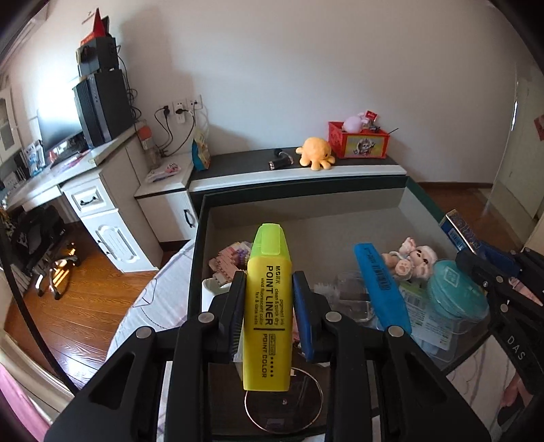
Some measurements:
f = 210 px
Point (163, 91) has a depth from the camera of 89.2 cm.
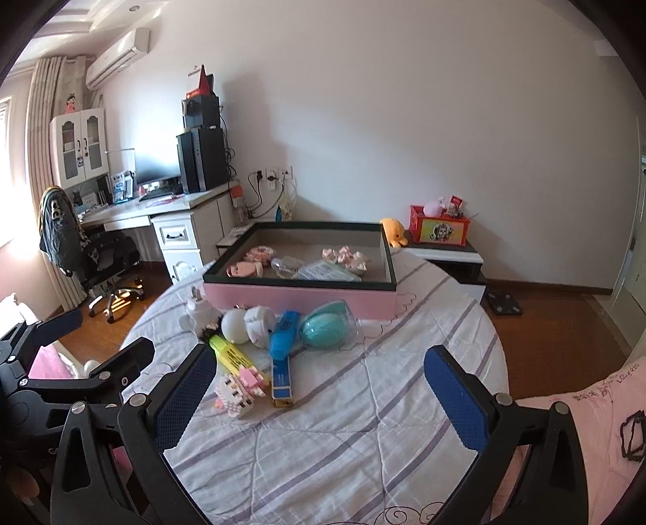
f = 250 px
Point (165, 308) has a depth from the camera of 35.9 cm.
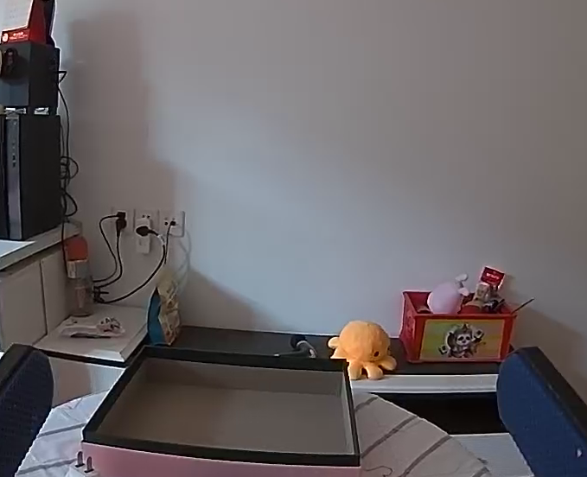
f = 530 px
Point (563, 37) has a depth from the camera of 156.5 cm.
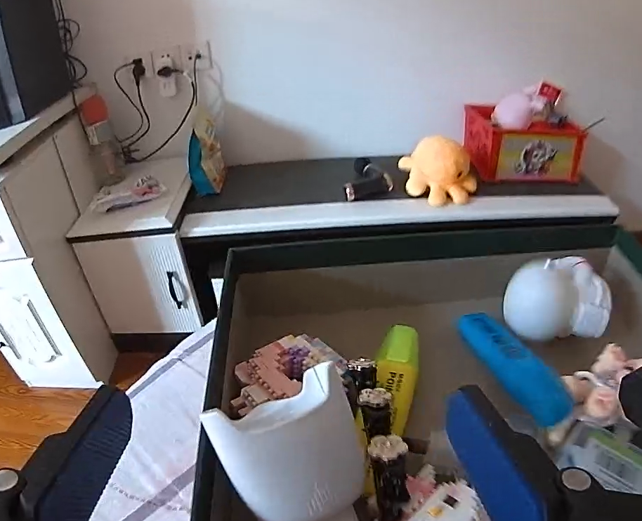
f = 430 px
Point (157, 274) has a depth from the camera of 102.9 cm.
